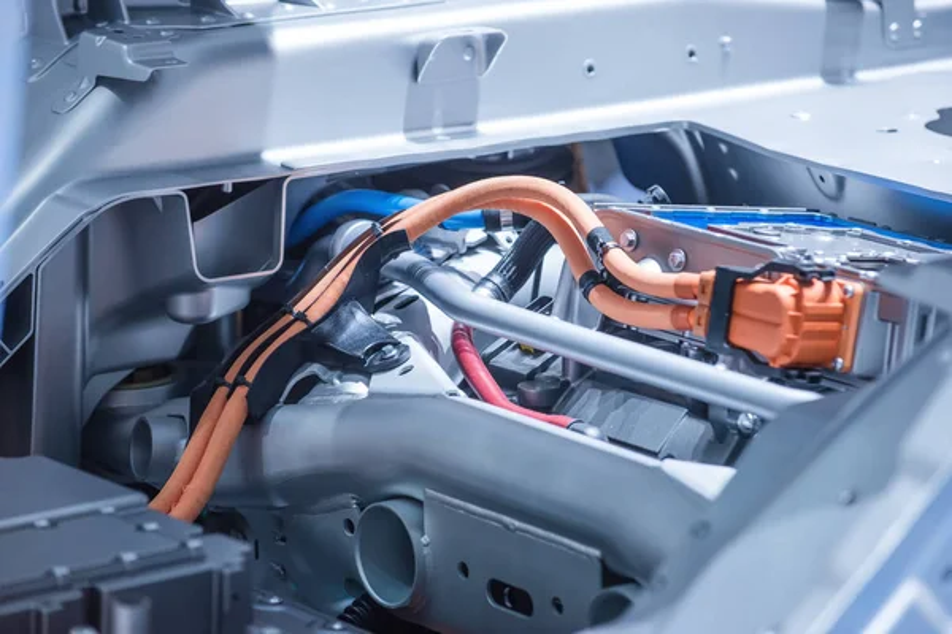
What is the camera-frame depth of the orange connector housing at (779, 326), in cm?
223.2
